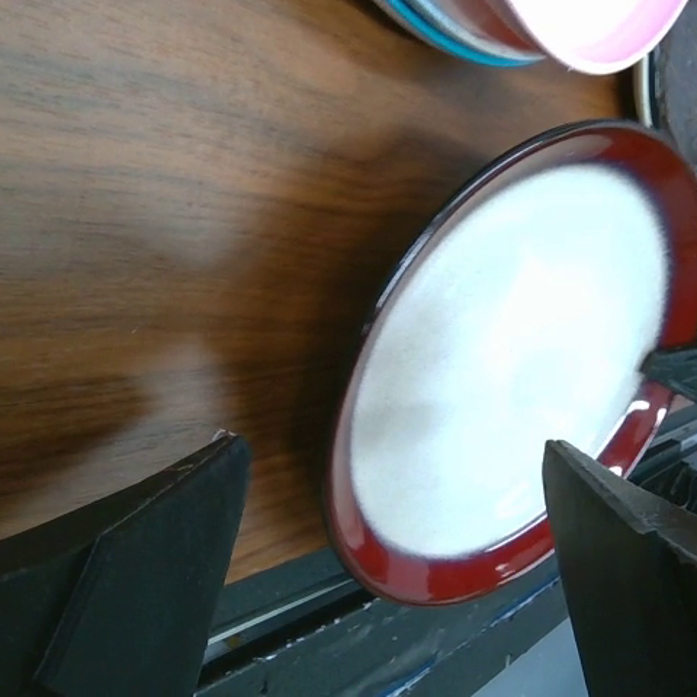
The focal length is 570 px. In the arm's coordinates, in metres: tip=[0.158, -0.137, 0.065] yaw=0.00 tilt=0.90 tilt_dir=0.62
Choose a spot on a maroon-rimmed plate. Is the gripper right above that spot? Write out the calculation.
Maroon-rimmed plate: at (411, 580)
Going straight down, the gripper lands at: (271, 381)
Offset right in the picture ~ 0.034 m
Offset up in the picture ~ -0.087 m
Picture right, in the arm's axes = (cos(yaw), sin(yaw)) = (cos(0.00), sin(0.00)) = (1.000, 0.000)
Picture up, in the arm's axes = (-sin(yaw), cos(yaw)) = (0.000, 1.000)
Move = offset right * picture right + offset up * picture up = 0.034 * (1.000, 0.000) + (-0.087) * (0.000, 1.000) = (0.034, -0.087) m
New position = tip + move = (0.158, -0.137) + (0.034, -0.087) = (0.192, -0.224) m
Distance to move = sqrt(0.034**2 + (-0.087)**2) = 0.093 m
Lined up (within 0.02 m)? 0.093 >= 0.02, so no
